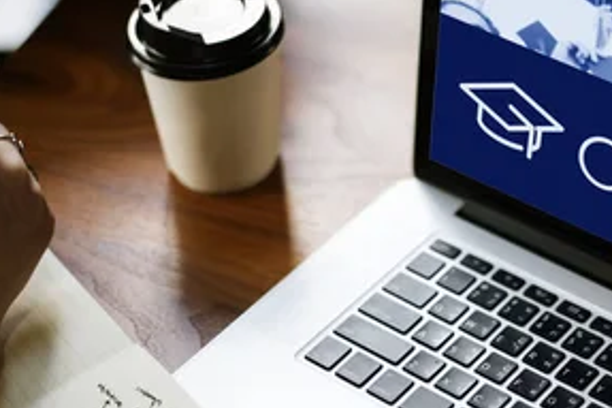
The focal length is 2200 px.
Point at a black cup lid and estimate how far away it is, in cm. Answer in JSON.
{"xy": [203, 26], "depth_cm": 115.3}
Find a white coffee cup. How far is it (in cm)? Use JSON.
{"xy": [212, 75], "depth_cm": 114.5}
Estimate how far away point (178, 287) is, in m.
1.163
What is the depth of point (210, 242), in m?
1.189
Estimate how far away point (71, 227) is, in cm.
119.3
